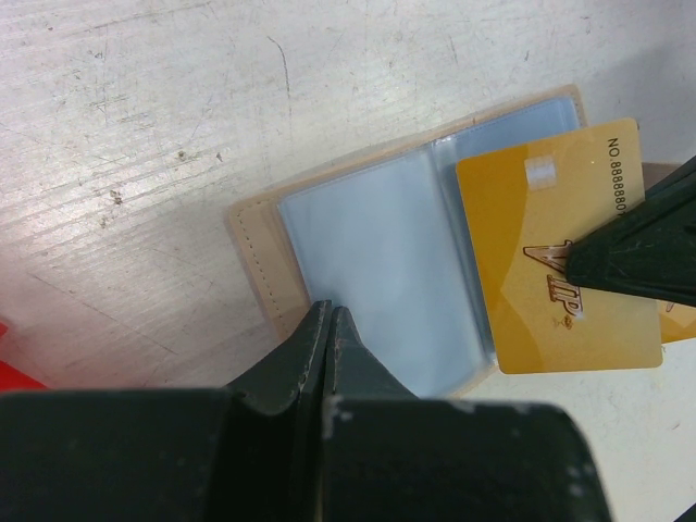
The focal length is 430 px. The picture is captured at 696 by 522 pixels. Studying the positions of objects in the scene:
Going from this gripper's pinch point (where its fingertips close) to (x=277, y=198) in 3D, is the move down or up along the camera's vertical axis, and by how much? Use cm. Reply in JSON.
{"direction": "up", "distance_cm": 4.0}

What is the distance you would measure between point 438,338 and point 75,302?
128 mm

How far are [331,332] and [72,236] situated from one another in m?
0.084

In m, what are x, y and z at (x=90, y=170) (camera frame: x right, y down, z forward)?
(-0.077, -0.029, 0.127)

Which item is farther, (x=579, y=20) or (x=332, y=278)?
(x=579, y=20)

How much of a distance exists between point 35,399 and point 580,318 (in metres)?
0.155

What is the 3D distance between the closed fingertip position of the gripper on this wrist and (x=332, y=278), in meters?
0.014

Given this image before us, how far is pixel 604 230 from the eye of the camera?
0.132 m

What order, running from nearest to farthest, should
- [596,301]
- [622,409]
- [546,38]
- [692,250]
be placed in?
[692,250] → [596,301] → [546,38] → [622,409]

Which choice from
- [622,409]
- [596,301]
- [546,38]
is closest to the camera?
[596,301]

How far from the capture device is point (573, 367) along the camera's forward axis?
0.153m

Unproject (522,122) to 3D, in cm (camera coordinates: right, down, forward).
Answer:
(7.4, -6.0, 17.7)

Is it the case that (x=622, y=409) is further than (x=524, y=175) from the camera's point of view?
Yes

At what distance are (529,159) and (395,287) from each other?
0.209 feet

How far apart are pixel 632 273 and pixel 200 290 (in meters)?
0.137

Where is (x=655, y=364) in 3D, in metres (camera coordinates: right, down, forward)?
(0.104, 0.033, 0.142)

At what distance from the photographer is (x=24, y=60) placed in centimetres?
11.9

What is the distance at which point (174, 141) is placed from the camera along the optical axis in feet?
0.441

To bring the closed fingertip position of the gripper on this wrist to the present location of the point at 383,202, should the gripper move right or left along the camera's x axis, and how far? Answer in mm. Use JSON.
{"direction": "right", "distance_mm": 19}

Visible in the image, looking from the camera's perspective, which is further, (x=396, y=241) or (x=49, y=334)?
(x=396, y=241)

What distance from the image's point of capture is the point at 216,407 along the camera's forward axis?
35mm

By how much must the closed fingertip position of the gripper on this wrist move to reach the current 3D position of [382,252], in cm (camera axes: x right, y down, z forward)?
(1.9, -2.2, 1.0)

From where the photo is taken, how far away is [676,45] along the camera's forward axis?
0.205 m

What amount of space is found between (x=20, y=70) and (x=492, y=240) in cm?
15.4

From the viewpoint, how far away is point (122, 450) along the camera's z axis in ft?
0.100

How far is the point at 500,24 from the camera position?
171mm

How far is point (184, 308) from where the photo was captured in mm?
141
